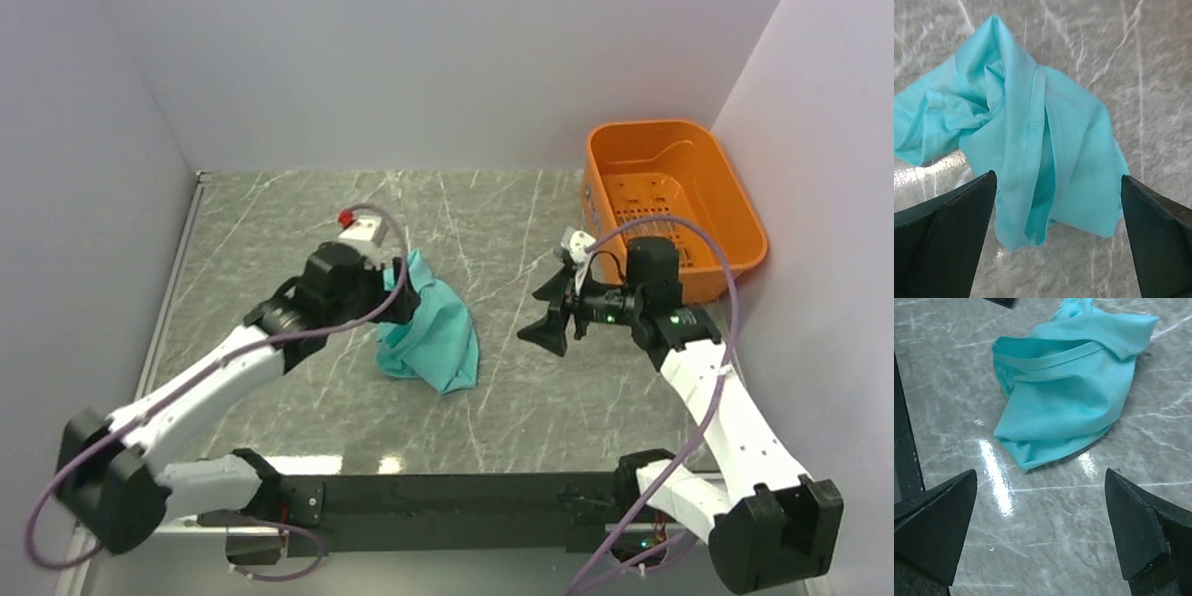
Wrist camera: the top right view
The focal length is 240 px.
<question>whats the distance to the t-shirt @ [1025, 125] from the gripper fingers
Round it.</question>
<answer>About 9cm</answer>
